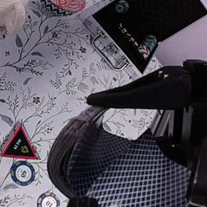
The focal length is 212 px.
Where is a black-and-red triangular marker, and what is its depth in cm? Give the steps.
Location: (20, 145)
Edge pixels: (19, 158), (22, 125)
Size in the image = sqrt((22 - 19)^2 + (158 - 125)^2) = 33 px
Real size: about 5.3 cm
Distance from the camera = focal length * real size / size in the image = 212 * 5.3 / 33 = 34.0 cm
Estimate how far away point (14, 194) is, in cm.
29.0
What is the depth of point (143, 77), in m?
0.175
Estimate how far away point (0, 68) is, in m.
0.348
